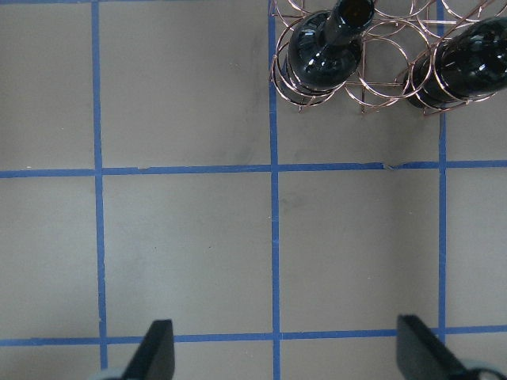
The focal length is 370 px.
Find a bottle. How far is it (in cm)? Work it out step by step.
Location: (470, 62)
Opposite edges: (456, 37), (476, 98)
Size in pixels = sqrt((476 - 456)^2 + (98 - 37)^2) = 64 px
Actual size ≈ 6.6 cm
Depth = focal length * actual size / size in pixels = 370 * 6.6 / 64 = 38.2 cm
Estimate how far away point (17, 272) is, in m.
0.511
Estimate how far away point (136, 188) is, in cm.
51.0
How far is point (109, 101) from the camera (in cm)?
50.5
